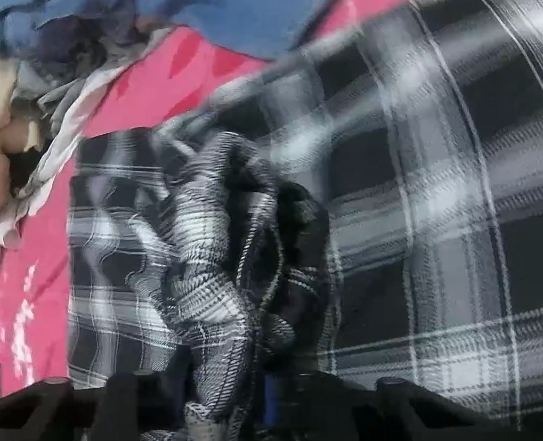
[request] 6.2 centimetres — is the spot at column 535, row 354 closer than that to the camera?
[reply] No
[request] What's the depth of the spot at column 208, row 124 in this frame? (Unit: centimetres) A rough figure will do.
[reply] 22
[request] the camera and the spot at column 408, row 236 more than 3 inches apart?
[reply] Yes
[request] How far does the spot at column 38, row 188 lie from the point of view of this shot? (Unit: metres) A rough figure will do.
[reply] 0.50
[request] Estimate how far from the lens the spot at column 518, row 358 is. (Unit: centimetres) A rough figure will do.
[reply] 9
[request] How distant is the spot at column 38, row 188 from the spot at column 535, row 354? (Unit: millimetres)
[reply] 581
